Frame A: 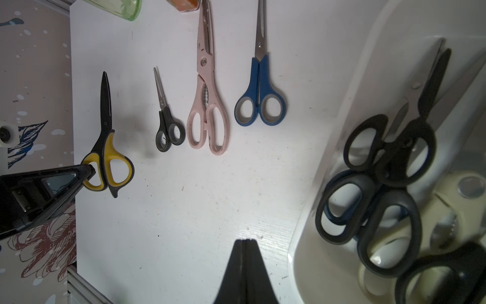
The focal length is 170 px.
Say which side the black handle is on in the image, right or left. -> Right.
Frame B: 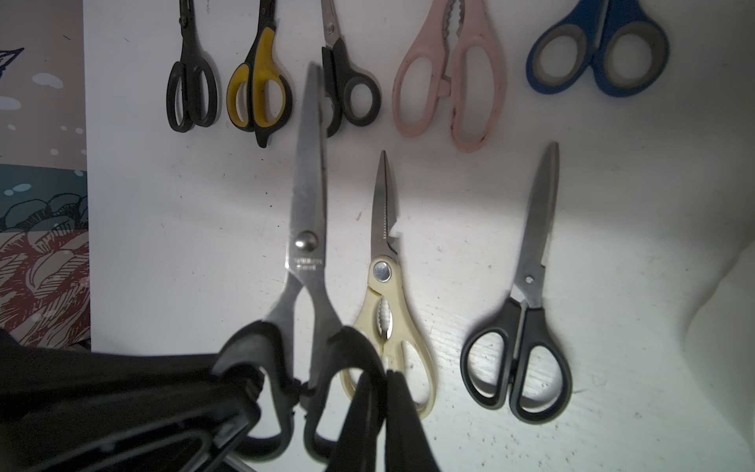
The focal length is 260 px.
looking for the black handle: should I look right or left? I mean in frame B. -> Right.
